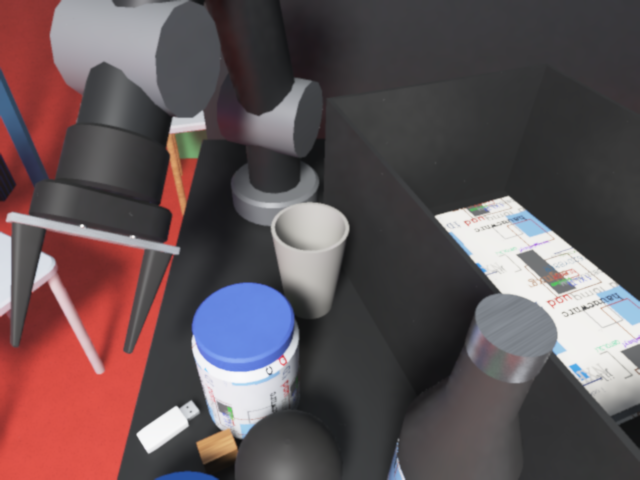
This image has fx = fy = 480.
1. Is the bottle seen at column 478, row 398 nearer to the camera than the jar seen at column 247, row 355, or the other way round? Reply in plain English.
Of the jar seen at column 247, row 355 and the bottle seen at column 478, row 398, the one in front from the camera's view is the bottle.
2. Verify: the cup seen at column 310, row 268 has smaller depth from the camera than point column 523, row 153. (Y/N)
Y
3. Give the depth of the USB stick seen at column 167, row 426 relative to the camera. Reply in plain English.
The USB stick seen at column 167, row 426 is at a depth of 37.9 centimetres.
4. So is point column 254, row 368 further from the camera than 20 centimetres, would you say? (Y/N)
Y
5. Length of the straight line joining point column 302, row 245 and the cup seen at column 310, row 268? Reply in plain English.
Measured in 3D, the distance from point column 302, row 245 to the cup seen at column 310, row 268 is 6.3 centimetres.
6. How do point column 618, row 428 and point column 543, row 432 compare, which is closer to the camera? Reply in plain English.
Of the two, point column 618, row 428 and point column 543, row 432, the one nearest the camera is point column 618, row 428.
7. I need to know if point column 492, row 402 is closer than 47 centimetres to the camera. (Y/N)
Y
